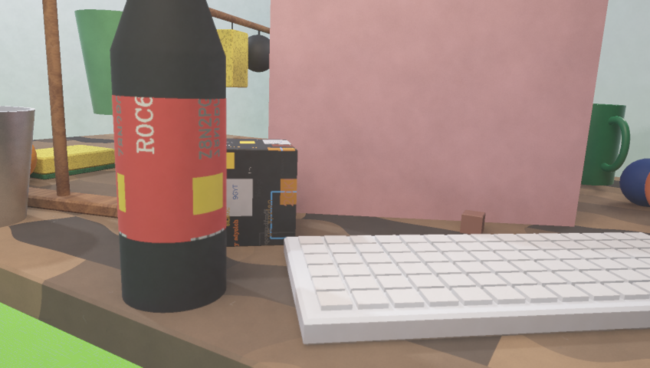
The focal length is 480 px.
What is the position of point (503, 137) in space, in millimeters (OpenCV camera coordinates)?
(168, -44, 449)

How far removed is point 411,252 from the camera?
329mm

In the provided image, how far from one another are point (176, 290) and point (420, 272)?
14.0cm

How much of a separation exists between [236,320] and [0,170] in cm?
25.8

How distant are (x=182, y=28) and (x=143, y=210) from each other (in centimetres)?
9.4

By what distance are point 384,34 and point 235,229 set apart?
0.222 m

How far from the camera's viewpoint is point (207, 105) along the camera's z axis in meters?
0.249

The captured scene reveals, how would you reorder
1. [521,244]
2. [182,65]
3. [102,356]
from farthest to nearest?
[102,356] → [521,244] → [182,65]

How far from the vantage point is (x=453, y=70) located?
1.441ft

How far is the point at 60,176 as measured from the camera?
44.7 cm

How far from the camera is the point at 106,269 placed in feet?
1.033

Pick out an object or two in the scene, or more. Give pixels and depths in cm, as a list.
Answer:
- ball [258,53]: 84.4 cm
- sponge [235,57]: 77.9 cm
- keyboard [467,285]: 27.0 cm
- block [472,222]: 42.0 cm

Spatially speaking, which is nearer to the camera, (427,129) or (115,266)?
(115,266)

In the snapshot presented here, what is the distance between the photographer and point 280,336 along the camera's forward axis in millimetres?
240

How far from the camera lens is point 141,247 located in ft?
0.829

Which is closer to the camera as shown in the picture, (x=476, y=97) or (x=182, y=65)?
(x=182, y=65)

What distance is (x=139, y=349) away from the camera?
256 millimetres

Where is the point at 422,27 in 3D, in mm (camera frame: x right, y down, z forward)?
(89, -141, 433)
